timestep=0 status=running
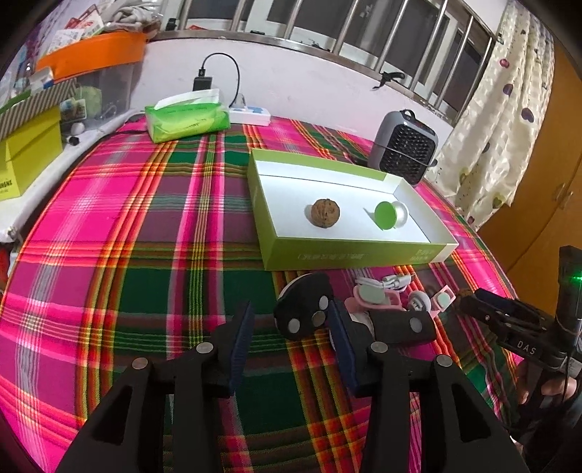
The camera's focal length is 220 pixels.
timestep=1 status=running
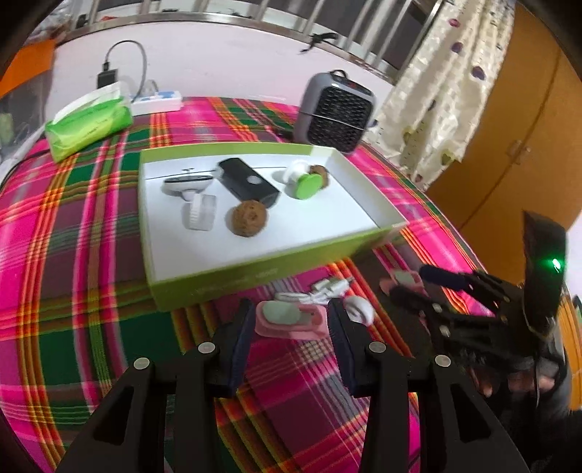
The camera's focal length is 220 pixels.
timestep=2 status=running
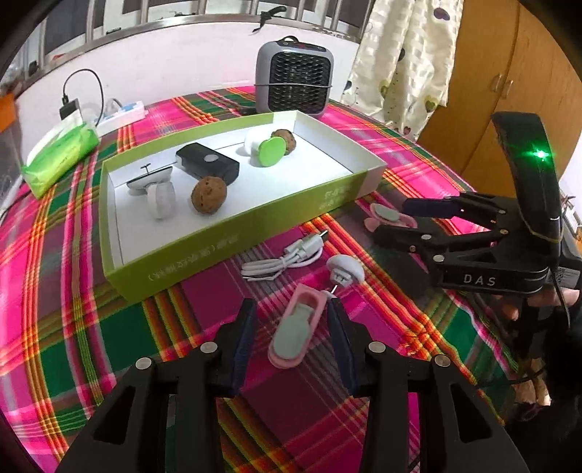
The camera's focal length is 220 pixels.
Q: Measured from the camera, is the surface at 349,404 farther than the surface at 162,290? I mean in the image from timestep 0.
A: no
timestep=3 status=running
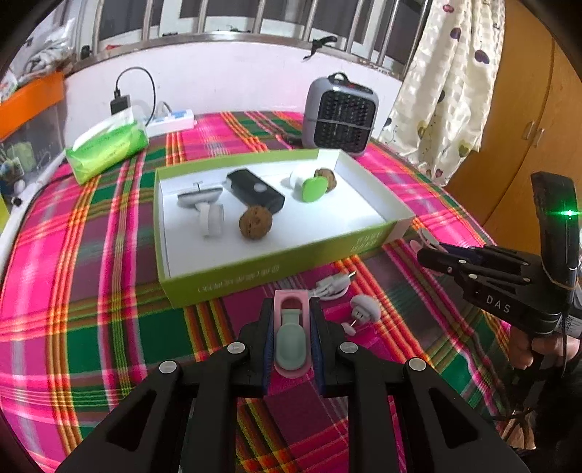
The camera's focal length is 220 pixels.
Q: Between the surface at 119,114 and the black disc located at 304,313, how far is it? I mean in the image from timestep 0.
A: 59.3 centimeters
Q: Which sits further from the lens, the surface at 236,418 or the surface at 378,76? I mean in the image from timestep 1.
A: the surface at 378,76
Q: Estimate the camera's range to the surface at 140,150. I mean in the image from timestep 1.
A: 20.7 centimeters
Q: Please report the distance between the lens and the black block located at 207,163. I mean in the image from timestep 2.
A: 17.3 centimeters
